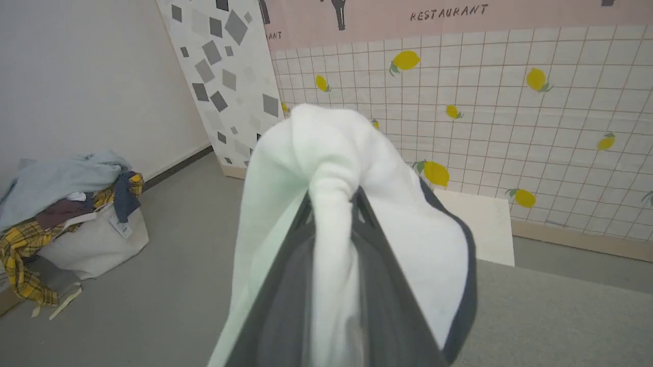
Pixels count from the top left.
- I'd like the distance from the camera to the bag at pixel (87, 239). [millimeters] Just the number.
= 887
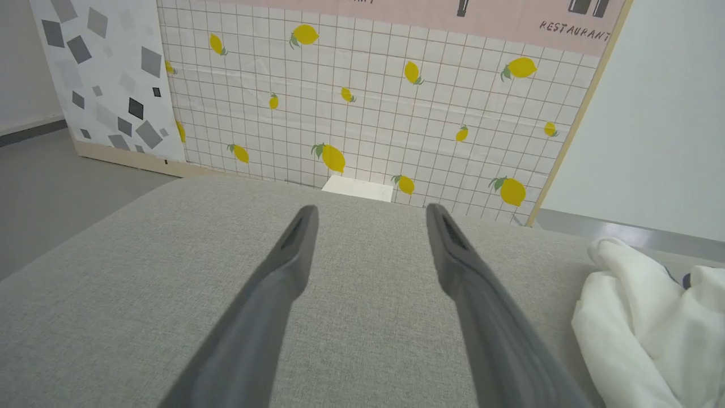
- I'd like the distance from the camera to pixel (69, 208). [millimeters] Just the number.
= 896
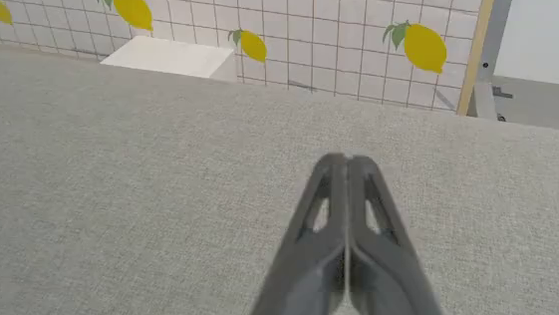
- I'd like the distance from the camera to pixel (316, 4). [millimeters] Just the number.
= 889
